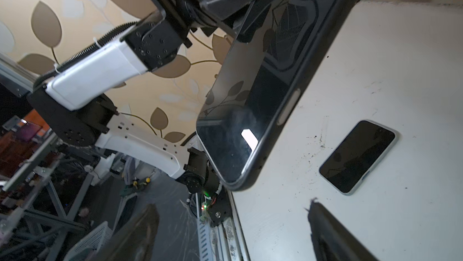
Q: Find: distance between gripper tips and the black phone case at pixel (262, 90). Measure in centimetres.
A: Approx. 6.2 cm
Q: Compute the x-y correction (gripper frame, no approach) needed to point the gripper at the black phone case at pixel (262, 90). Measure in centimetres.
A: Right: 1.8 cm, then up: 4.9 cm
